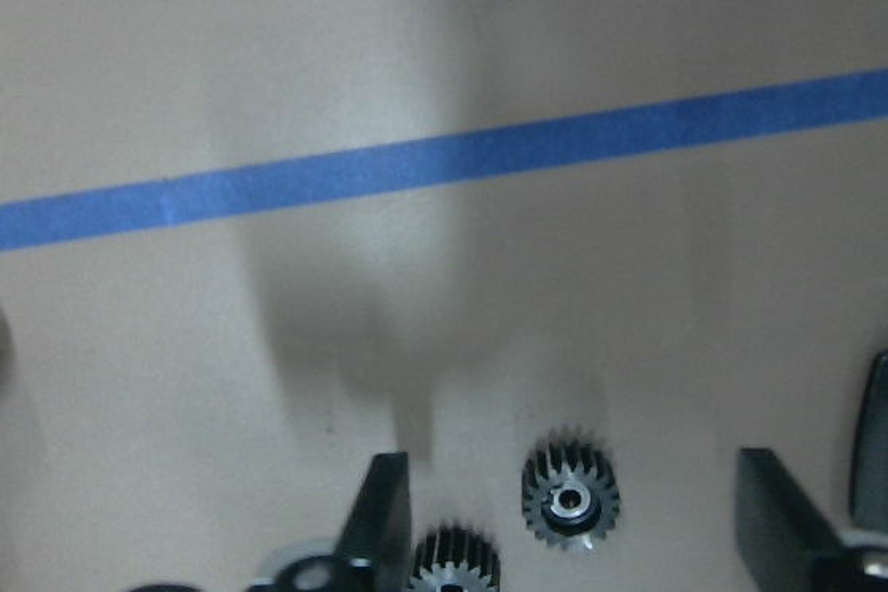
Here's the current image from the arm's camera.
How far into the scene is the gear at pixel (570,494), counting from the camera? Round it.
17 cm
